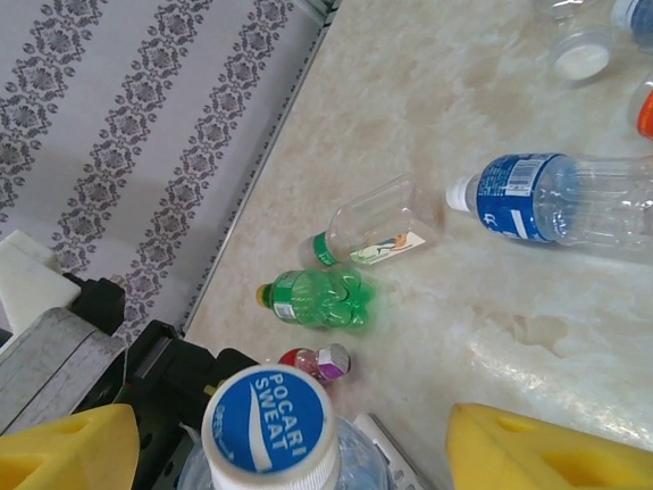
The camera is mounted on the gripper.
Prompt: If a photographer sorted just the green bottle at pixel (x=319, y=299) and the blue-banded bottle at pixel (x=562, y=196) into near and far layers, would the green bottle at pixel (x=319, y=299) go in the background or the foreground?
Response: the background

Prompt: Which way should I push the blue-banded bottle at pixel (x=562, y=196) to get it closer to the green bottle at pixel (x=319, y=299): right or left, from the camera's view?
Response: left

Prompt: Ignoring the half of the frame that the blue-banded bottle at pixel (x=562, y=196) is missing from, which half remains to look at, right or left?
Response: right

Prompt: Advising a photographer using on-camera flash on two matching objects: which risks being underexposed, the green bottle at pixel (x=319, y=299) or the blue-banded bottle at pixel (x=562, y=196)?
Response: the green bottle

